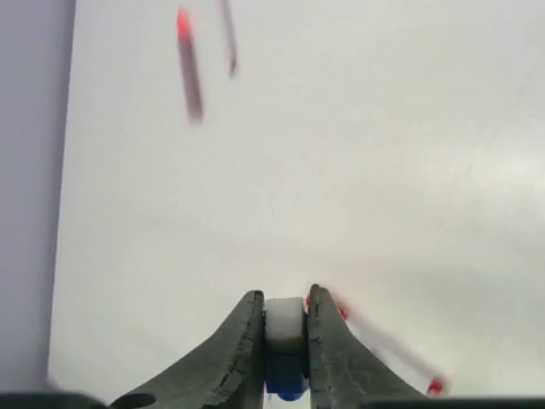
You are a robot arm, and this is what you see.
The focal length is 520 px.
(1) how far away is the surface at (190, 330) from the camera in this shot
Use centimeters. Digits only.
Solution: 45.2
(2) Depth-wise, the surface at (305, 129) or the surface at (177, 371): which comes first?
Solution: surface at (177, 371)
(3) What's the range from the camera to the surface at (240, 48) (centimeters)? Digits only.
Solution: 41.0
(4) Tell me the distance between the surface at (462, 362) and the surface at (190, 330). Use centimeters. Digits only.
Solution: 25.4
(5) The surface at (462, 362) is how far from the camera (centimeters)? Digits only.
Solution: 26.5
(6) Find the distance between the surface at (345, 25) and the surface at (325, 139). Use centimeters. Digits only.
Solution: 7.2
